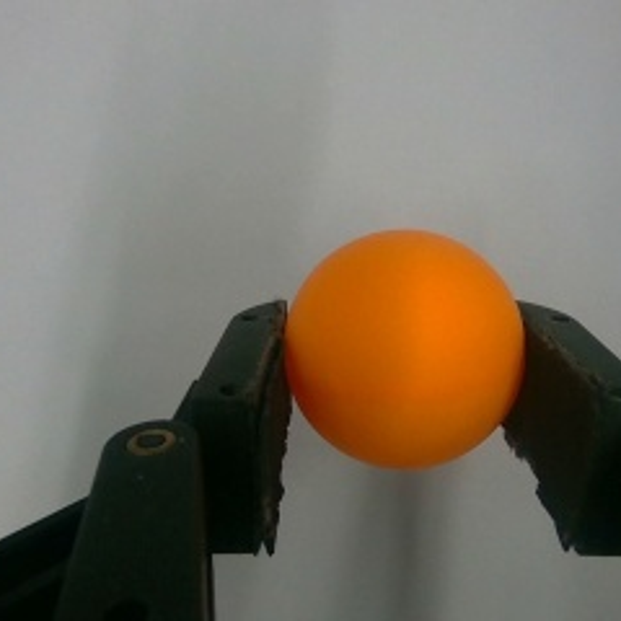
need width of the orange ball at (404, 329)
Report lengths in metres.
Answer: around 0.034 metres
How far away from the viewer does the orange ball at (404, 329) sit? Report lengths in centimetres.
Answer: around 7.4 centimetres
